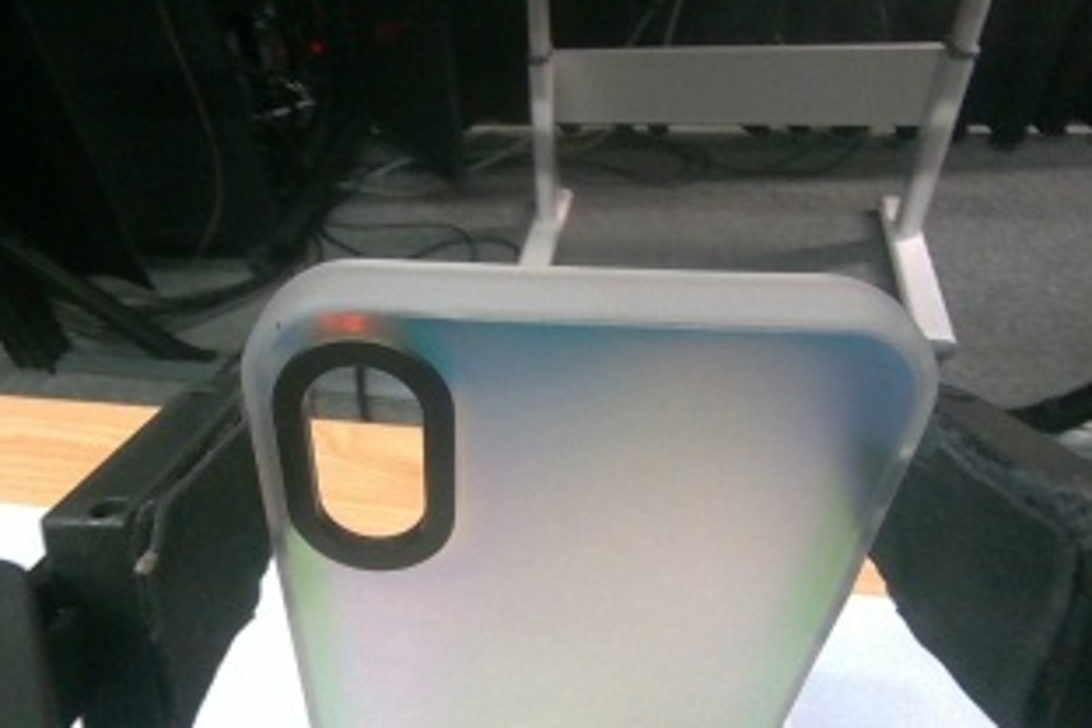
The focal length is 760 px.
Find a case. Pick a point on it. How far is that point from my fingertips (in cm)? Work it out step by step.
Where the fingertips would meet: at (548, 416), depth ≈ 11.2 cm
Case: at (558, 645), depth ≈ 9.0 cm
Forward = object depth − fingertip depth = 9.0 − 11.2 = -2.2 cm
Right of the fingertips ≈ -0.1 cm
Down from the fingertips ≈ 2.6 cm
Straight-line distance = √(forward² + right² + down²) = √((-2.2)² + (-0.1)² + 2.6²) = 3.4 cm
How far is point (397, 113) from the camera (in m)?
1.792
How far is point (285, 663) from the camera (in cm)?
32.4
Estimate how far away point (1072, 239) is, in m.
1.529
